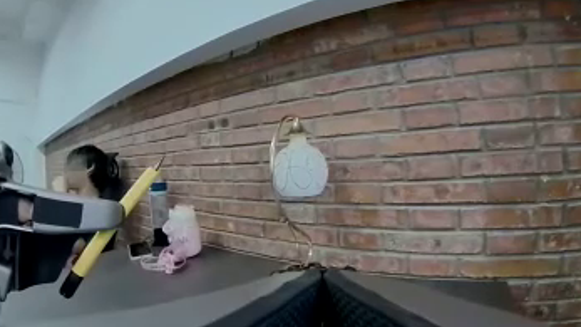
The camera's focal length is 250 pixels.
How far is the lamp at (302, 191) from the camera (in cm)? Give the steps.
Real span: about 10.4 cm
Opposite edges: (275, 191), (322, 191)
Span in the image = 322 - 275 = 47 px
Depth = focal length * real span / span in the image = 250 * 10.4 / 47 = 55.3 cm
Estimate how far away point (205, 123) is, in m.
0.874
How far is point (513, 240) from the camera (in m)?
0.468
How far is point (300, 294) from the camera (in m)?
0.093
